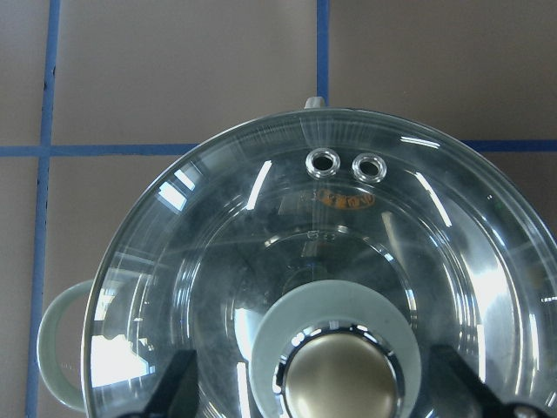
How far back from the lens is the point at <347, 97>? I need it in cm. 34.2 cm
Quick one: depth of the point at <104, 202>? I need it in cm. 34.5 cm
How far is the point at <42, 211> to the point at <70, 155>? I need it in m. 0.054 m
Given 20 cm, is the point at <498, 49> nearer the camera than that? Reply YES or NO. NO
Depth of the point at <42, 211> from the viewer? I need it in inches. 13.7 in
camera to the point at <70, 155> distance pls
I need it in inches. 13.8 in
